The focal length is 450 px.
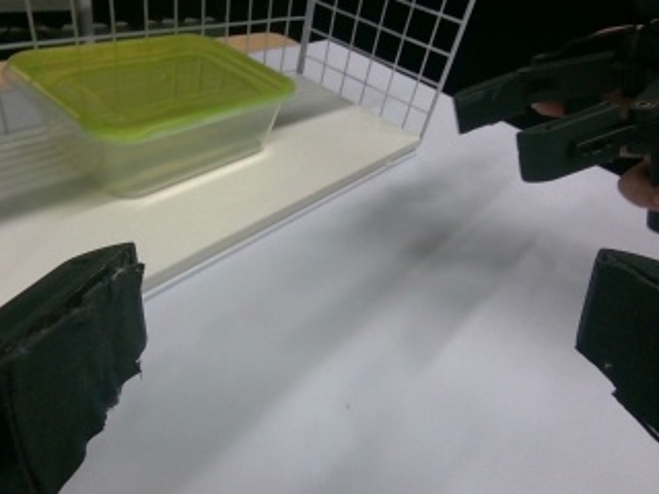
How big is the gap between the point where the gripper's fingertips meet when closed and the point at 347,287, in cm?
15.5

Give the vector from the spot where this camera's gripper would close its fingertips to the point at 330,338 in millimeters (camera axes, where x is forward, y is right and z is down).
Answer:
(122, -7, 46)

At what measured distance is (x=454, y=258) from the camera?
311mm

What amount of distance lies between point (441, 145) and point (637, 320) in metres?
0.387

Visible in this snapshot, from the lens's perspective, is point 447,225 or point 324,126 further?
point 324,126

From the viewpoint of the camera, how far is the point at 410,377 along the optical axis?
22.7cm

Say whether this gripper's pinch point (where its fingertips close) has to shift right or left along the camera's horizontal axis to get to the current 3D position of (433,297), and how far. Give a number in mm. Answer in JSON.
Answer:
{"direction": "right", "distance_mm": 56}

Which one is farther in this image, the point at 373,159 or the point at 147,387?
the point at 373,159

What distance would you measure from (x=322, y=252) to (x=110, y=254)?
0.682ft

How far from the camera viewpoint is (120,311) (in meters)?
0.075

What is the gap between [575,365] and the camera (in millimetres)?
260

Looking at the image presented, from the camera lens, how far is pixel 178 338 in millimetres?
213

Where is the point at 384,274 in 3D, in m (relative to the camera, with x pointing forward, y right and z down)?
(0.281, 0.034, 0.017)

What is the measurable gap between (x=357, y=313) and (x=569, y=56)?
18.8cm

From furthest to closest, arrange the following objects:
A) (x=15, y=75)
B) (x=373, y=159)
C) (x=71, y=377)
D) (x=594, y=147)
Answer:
1. (x=373, y=159)
2. (x=15, y=75)
3. (x=594, y=147)
4. (x=71, y=377)

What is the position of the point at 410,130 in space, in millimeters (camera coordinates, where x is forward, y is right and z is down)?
(445, 81, -116)

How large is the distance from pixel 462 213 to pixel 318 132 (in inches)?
5.34

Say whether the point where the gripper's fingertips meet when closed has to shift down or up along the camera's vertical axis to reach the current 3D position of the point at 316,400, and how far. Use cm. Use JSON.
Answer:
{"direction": "down", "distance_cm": 6.9}

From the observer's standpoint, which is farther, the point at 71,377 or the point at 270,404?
the point at 270,404

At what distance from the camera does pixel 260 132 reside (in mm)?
315

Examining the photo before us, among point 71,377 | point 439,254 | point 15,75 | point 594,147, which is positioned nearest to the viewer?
point 71,377

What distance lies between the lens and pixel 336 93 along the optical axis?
0.449 metres

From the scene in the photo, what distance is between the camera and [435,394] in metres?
0.224

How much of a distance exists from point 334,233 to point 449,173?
15.5cm

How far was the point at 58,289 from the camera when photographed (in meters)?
0.069

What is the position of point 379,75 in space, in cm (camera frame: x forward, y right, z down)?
(54.3, 6.1, -20.9)

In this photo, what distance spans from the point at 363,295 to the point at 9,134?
244 mm
